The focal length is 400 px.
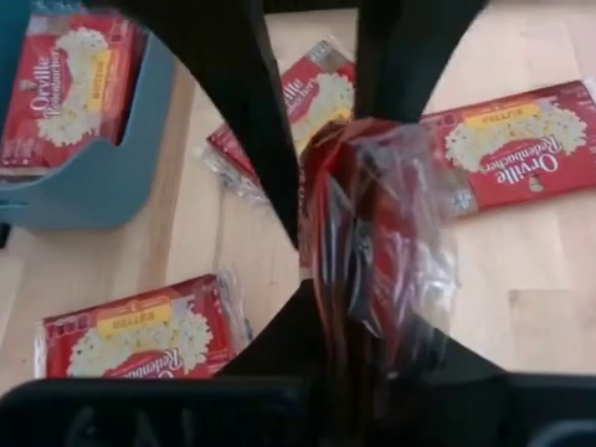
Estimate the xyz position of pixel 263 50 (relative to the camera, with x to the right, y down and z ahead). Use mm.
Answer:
(-7, -35, 82)

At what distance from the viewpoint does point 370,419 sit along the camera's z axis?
0.231ft

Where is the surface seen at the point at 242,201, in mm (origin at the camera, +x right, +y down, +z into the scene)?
(-50, -19, 363)

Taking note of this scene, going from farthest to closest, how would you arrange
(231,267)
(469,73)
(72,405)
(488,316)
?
(469,73) > (231,267) > (488,316) > (72,405)

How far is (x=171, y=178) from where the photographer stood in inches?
14.94

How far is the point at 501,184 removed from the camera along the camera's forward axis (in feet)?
1.08

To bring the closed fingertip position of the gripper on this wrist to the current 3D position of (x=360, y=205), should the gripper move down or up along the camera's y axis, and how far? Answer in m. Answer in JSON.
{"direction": "up", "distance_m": 0.023}

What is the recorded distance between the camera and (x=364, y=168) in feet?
0.25

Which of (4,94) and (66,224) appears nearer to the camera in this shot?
(66,224)

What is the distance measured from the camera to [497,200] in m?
0.33

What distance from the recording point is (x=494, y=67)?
0.39 meters

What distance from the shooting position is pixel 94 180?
29.5cm

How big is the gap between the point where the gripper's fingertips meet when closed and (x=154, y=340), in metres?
0.25

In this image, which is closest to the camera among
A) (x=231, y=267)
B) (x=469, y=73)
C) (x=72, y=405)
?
(x=72, y=405)

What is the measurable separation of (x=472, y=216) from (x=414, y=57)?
0.28 m

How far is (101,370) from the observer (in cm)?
30.7

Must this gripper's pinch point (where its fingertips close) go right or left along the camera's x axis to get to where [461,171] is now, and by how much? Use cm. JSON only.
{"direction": "right", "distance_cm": 12.8}

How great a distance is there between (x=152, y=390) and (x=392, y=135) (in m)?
0.06

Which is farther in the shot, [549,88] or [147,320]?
[549,88]

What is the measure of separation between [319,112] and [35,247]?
0.29 meters

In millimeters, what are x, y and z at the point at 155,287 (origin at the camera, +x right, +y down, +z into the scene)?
(-122, 55, 342)

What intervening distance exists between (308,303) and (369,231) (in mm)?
24

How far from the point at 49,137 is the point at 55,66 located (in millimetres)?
69

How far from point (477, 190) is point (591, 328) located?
130mm

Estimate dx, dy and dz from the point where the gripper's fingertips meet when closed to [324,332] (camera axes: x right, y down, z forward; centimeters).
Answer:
(-0.4, 0.1, -3.5)

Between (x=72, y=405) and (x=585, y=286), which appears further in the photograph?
(x=585, y=286)

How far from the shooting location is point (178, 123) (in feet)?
1.32
